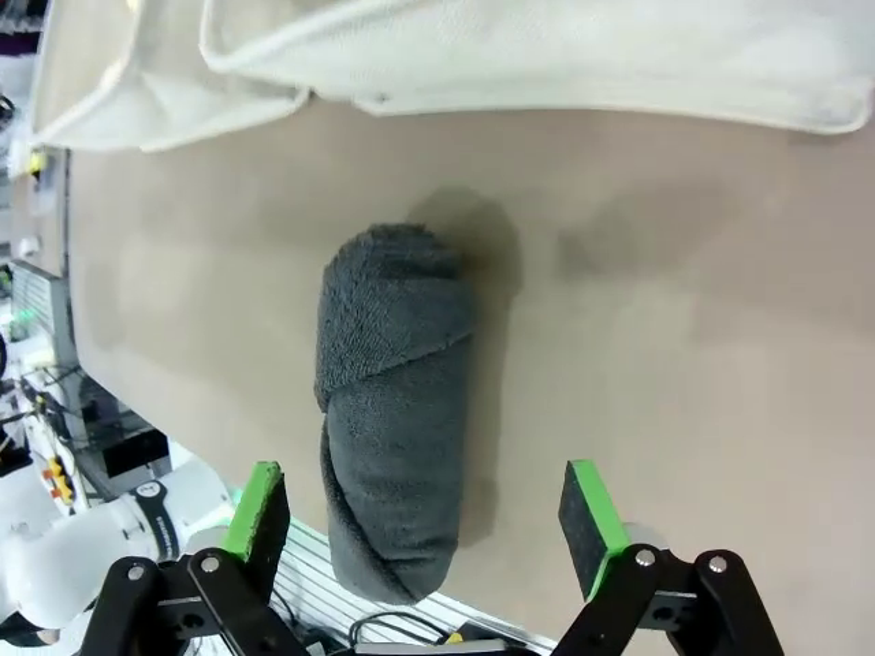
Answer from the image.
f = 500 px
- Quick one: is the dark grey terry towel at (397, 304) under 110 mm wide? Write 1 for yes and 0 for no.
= 1
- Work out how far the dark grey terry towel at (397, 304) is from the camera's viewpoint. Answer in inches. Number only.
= 8.2
